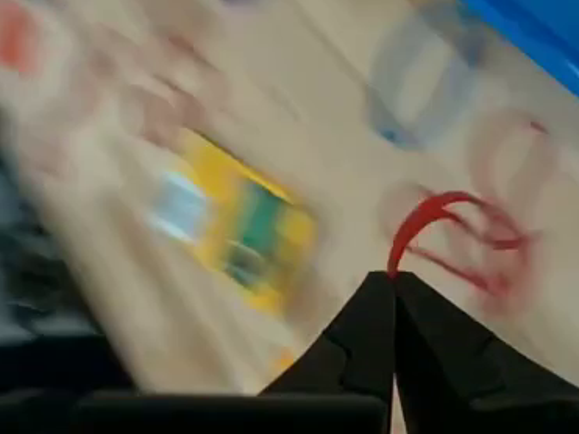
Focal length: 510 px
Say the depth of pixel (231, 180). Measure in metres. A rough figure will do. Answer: 0.32 metres
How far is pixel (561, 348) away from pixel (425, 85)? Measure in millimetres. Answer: 143 millimetres
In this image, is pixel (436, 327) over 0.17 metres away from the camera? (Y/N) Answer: N
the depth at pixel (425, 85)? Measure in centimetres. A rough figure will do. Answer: 25 centimetres
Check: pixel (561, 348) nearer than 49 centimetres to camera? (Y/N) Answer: Y
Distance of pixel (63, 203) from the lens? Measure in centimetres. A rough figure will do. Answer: 44 centimetres
